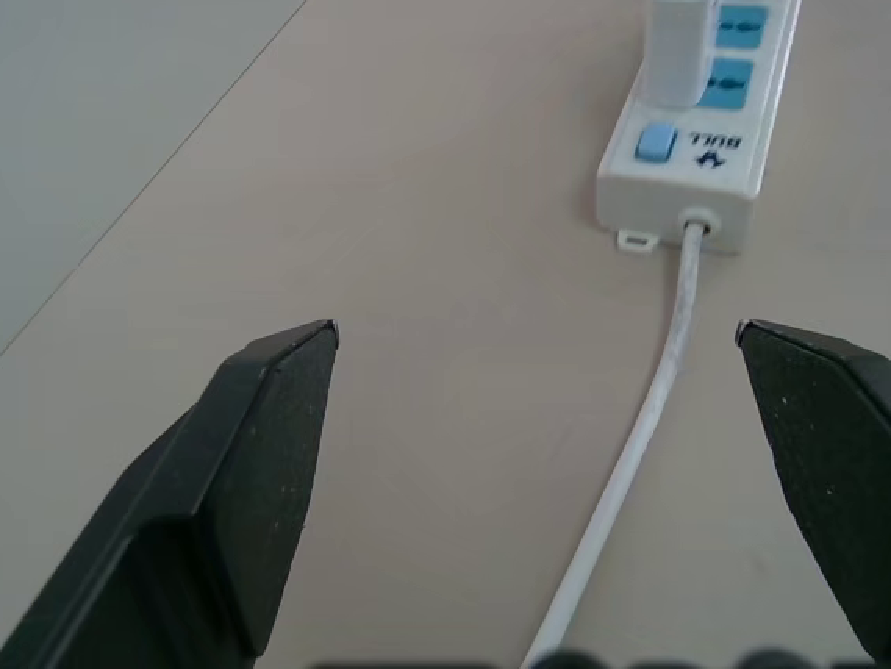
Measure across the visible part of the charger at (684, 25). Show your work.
True span ~ 2.6 cm
Edge pixels: (646, 19), (715, 30)
Span in the image = sqrt((715 - 646)**2 + (30 - 19)**2) = 70 px
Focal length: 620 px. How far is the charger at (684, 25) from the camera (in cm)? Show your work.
Depth = focal length * true span / span in the image = 620 * 2.6 / 70 = 23.0 cm
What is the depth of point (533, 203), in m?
0.270
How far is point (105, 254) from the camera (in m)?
0.309
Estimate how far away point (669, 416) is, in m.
0.203
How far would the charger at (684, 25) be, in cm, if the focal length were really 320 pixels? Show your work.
Depth = focal length * true span / span in the image = 320 * 2.6 / 70 = 11.9 cm
